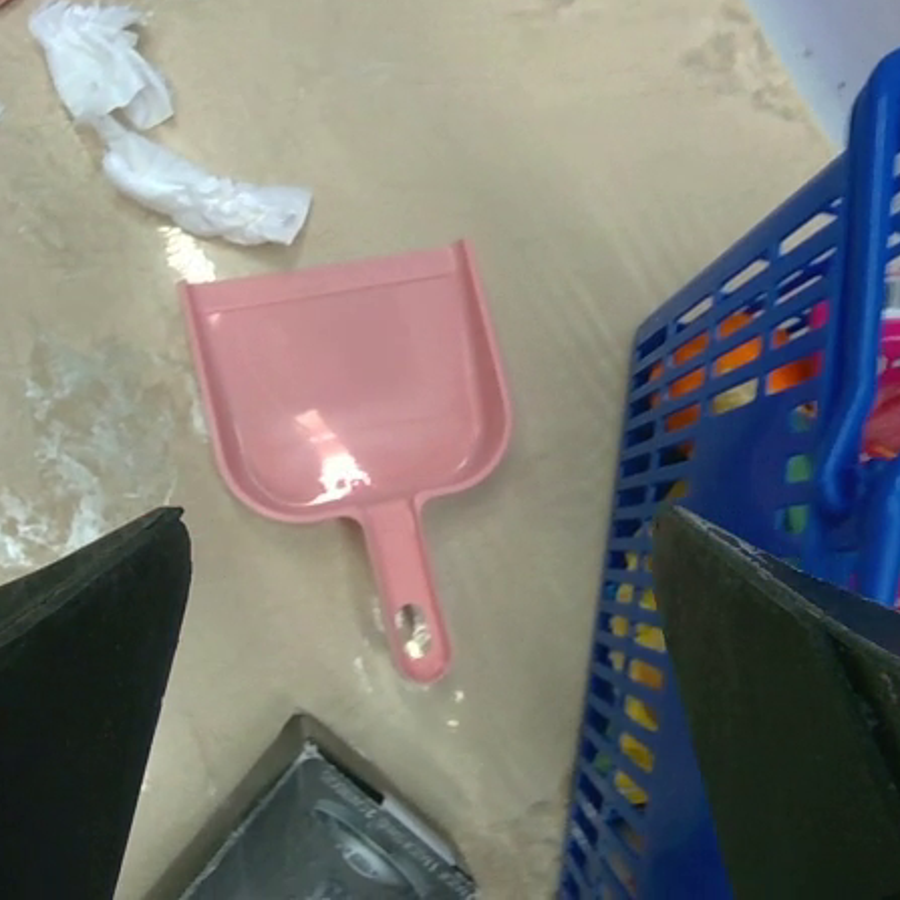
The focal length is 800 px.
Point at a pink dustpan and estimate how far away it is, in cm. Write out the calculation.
Position in the image: (351, 377)
Edges: (330, 266), (409, 677)
Span in pixels = √((409 − 330)² + (677 − 266)²) = 419 px
Real span ≈ 19.9 cm
Distance from the camera = focal length × real span ÷ span in pixels = 800 × 19.9 ÷ 419 = 38.0 cm
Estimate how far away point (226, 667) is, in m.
0.365
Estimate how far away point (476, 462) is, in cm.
38.9
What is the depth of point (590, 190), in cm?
42.9
